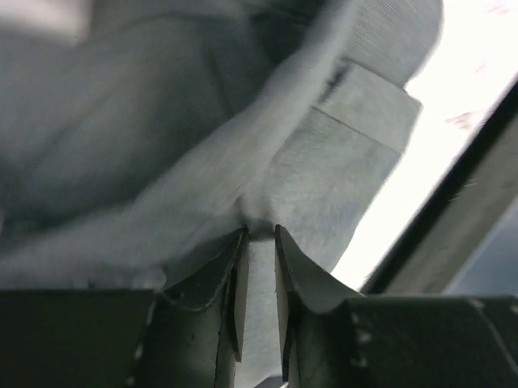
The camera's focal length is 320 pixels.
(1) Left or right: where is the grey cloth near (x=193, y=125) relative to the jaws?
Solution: left
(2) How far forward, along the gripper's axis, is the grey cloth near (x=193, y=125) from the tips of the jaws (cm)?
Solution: 2
